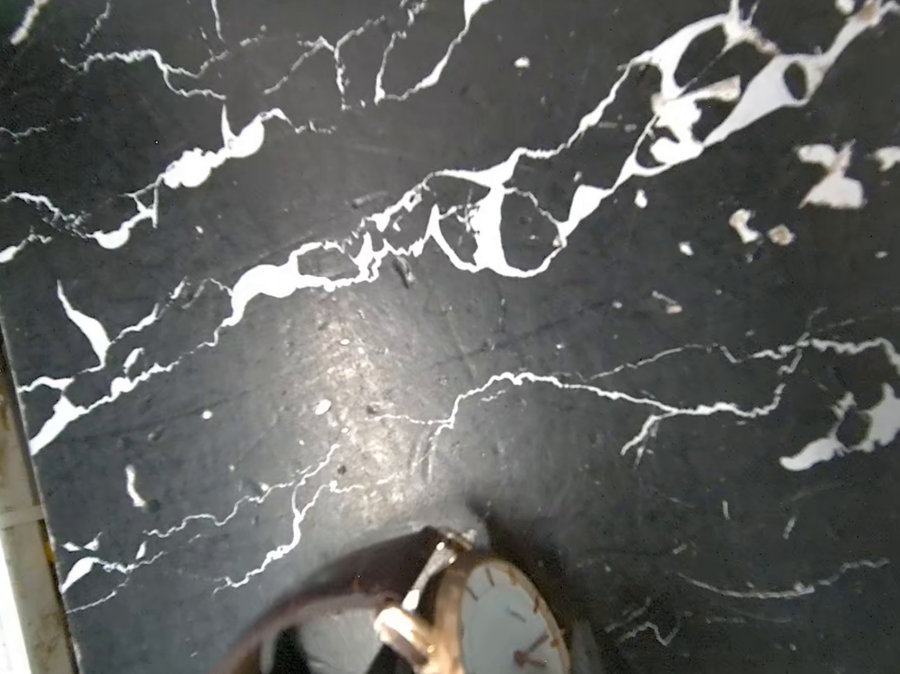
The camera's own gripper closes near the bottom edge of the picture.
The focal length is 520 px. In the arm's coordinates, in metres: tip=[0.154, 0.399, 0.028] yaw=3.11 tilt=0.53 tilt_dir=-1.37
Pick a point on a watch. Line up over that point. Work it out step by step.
Watch: at (463, 616)
Spot straight below the gripper: (530, 655)
Gap right in the image ≈ -0.010 m
Gap up in the image ≈ 0.011 m
Image right, in the arm's axes = (cos(yaw), sin(yaw)) = (cos(3.11), sin(3.11)) = (-1.000, 0.032)
Image up, in the arm's axes = (-sin(yaw), cos(yaw)) = (-0.032, -1.000)
Move = gap right × image right + gap up × image up = -0.010 × (-1.000, 0.032) + 0.011 × (-0.032, -1.000) = (0.010, -0.011) m
Goal = tip + move = (0.154, 0.399) + (0.010, -0.011) = (0.164, 0.388) m
Length of the move = √(0.010² + (-0.011)²) = 0.015 m
Lined up to begin with (within 0.02 m)? 0.015 < 0.02, so yes
